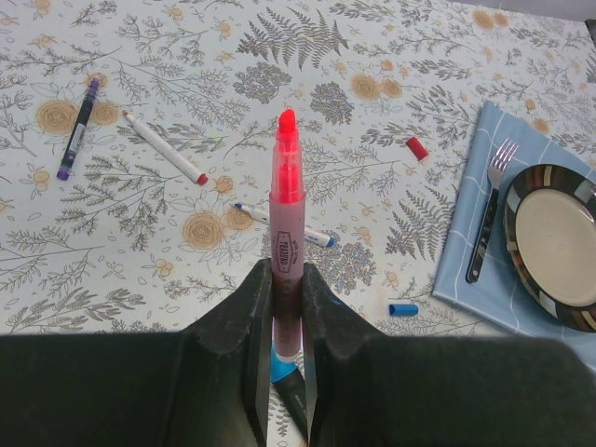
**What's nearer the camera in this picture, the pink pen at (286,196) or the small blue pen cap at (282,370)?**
the pink pen

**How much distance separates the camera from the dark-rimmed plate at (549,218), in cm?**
48.9 cm

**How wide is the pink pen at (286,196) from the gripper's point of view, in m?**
0.010 m

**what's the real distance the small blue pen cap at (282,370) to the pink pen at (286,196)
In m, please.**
0.268 m

